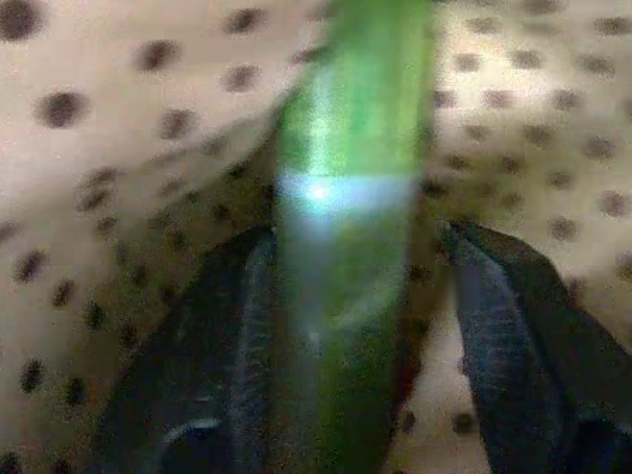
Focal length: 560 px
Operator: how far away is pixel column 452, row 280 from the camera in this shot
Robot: 9.7 centimeters
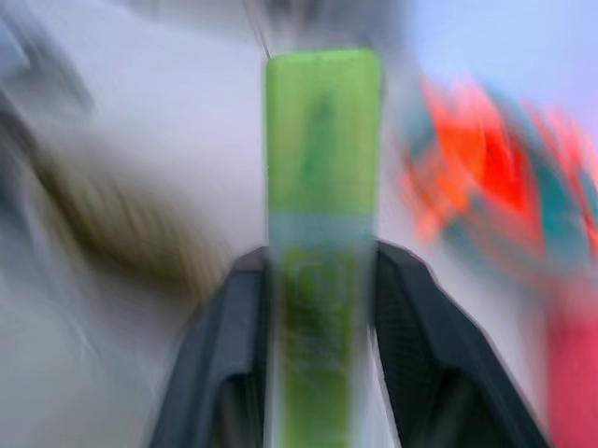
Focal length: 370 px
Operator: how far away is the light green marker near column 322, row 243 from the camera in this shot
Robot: 8.2 centimeters
